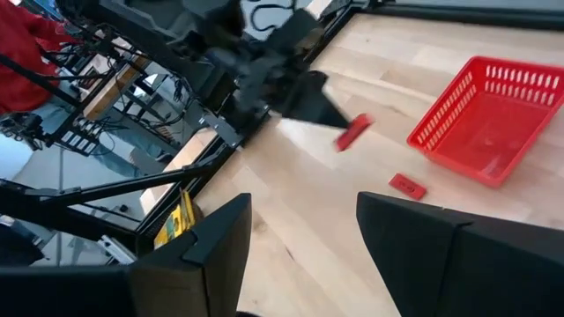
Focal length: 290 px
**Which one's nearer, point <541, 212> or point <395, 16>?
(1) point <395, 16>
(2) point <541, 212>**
2

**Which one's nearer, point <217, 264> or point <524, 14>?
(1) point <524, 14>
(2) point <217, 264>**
2

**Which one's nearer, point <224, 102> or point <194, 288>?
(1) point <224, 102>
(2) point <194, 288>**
2

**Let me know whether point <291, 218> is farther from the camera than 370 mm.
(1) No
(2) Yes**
2

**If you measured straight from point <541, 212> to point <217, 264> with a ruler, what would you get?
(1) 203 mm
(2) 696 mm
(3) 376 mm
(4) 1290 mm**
3

